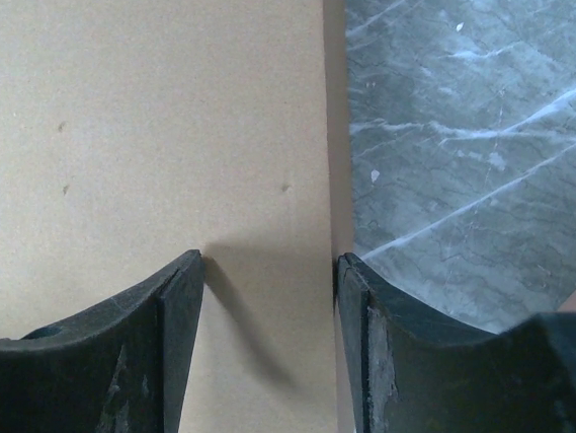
The z-distance from the camera to the surface at [100, 212] is 0.160 metres.
The z-distance from the camera to the surface at [269, 345] is 0.152 metres.
The z-distance from the camera to the surface at [19, 209] is 0.169 metres.
The z-distance from the camera to the surface at [195, 312] is 0.139 metres.
The z-distance from the camera to the surface at [236, 147] is 0.145 metres.
The z-distance from the camera to the surface at [322, 34] is 0.135 metres.
The 3D distance between the surface at [269, 345] and the surface at [156, 358] comes to 0.062 metres.
In camera coordinates, the surface at [156, 358] has a depth of 0.097 metres.
